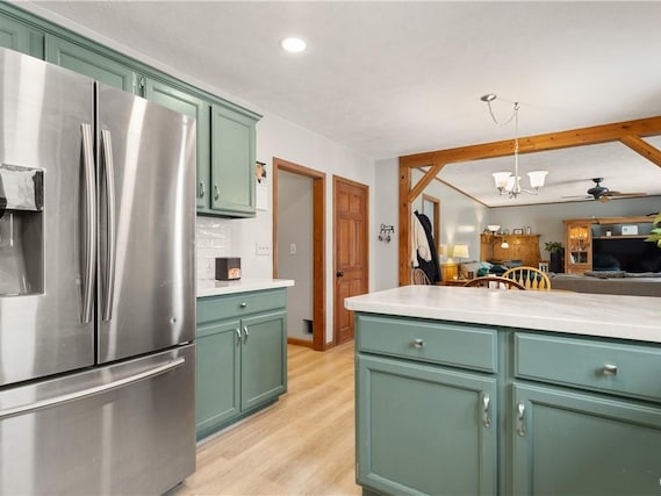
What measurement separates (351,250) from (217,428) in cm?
290

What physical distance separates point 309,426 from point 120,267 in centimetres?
160

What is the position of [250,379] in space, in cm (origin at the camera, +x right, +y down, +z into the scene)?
(-53, 87, 250)

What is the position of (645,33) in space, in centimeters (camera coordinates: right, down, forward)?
(192, -131, 225)

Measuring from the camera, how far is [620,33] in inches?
88.6

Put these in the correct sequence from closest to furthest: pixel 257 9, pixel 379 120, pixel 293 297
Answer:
pixel 257 9 < pixel 379 120 < pixel 293 297

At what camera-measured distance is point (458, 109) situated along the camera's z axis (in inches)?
137

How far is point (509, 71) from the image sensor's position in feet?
8.97

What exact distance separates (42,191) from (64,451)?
3.07 ft

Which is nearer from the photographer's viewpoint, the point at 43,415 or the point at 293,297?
the point at 43,415

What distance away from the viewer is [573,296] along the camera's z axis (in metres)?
1.75

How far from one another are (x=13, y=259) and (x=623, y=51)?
3520 mm

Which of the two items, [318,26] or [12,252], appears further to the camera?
[318,26]

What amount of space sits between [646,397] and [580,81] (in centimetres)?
270

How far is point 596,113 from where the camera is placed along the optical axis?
355cm

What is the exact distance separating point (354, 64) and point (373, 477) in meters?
2.49

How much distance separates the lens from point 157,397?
1661 mm

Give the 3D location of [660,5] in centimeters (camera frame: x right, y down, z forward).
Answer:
(179, -131, 200)

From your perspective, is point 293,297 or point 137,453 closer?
point 137,453

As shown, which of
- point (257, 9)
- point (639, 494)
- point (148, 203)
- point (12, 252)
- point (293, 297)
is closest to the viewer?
point (639, 494)

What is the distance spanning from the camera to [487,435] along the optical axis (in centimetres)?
134

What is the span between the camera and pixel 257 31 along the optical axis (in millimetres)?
2254

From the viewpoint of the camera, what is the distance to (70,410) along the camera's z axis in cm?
137
